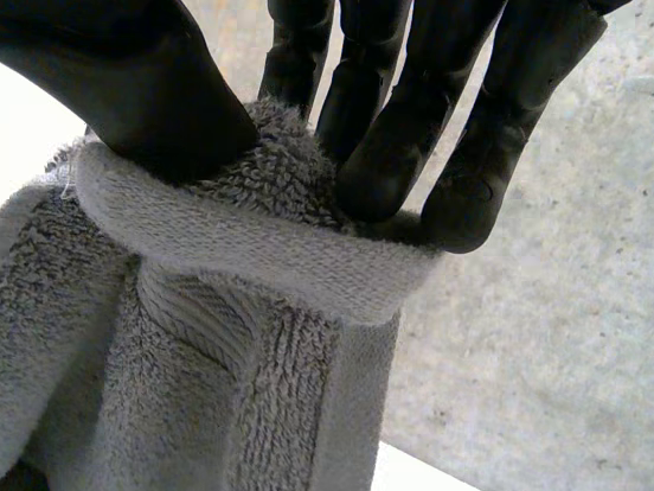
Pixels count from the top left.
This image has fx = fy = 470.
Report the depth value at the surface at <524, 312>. 63.2cm
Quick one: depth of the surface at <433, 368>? 67.3cm
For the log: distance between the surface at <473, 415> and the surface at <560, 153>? 37.2cm
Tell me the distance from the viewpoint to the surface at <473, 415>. 65.4cm
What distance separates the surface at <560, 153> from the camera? 61.7cm
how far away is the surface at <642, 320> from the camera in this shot 58.6cm
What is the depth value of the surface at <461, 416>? 65.9cm
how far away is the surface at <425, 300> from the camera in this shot 67.7cm
